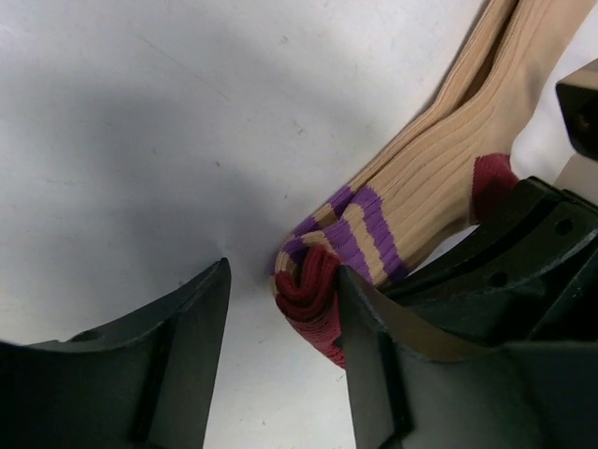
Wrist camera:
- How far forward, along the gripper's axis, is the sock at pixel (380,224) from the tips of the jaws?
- Approximately 36 millimetres.
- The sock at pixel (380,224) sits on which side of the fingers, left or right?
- The sock at pixel (380,224)? right.
